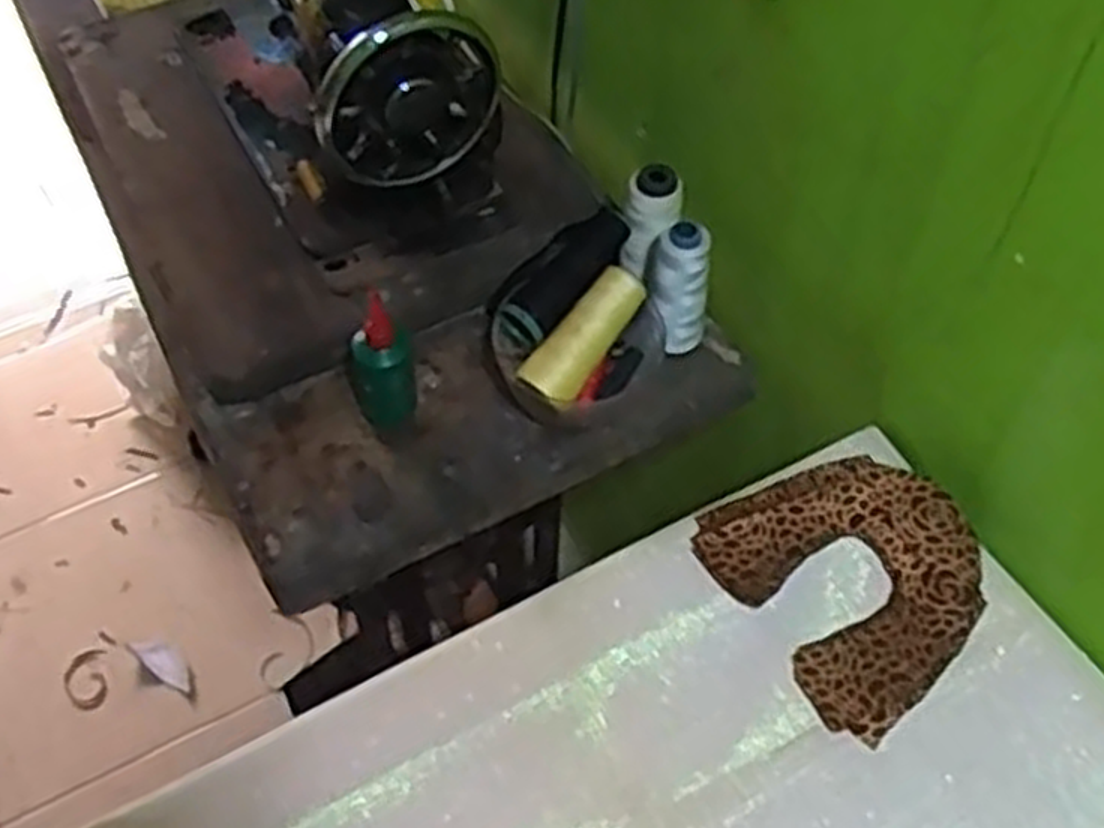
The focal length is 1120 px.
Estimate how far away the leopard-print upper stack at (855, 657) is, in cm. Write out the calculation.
Edge pixels: (703, 511), (880, 743)
True size ≈ 18.7 cm
Size in pixels = √((880 - 703)² + (743 - 511)²) = 292 px
Distance = focal length · true size / size in pixels = 1120 · 18.7 / 292 = 71.7 cm
